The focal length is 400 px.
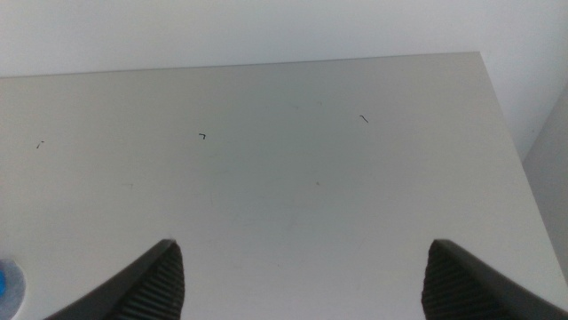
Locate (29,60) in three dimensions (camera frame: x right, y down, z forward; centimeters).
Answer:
(-37.4, -14.5, 59.1)

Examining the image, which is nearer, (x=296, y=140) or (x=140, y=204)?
(x=140, y=204)

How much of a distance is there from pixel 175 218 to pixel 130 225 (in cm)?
5.0

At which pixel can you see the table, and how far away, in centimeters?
[311, 179], 47.8 centimeters

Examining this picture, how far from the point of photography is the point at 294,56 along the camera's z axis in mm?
593

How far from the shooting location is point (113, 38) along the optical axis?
1.851ft

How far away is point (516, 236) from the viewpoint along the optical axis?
41.2 centimetres

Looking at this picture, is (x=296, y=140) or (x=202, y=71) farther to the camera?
(x=202, y=71)

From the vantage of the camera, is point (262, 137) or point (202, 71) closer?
point (262, 137)

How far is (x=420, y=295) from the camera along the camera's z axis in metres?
0.384

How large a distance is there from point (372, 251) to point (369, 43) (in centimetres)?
30.6

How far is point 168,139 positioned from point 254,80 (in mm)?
154

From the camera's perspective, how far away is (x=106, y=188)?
0.486 meters

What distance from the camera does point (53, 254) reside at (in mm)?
436

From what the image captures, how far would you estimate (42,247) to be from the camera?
0.440 metres

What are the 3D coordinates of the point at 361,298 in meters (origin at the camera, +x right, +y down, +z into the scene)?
(0.074, 0.134, 0.388)

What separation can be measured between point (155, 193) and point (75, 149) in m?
0.129

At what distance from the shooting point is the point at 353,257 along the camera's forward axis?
0.414 meters
